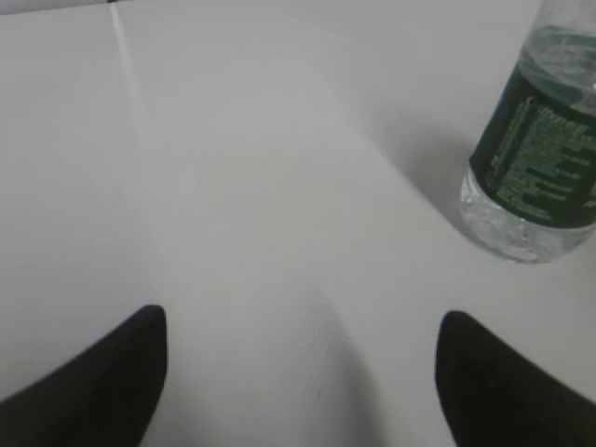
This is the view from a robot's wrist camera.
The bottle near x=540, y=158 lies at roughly 0.17 m from the camera.
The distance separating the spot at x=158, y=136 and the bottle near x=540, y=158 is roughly 0.19 m.
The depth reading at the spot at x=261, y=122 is 0.28 m.
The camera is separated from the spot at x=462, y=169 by 0.25 m.
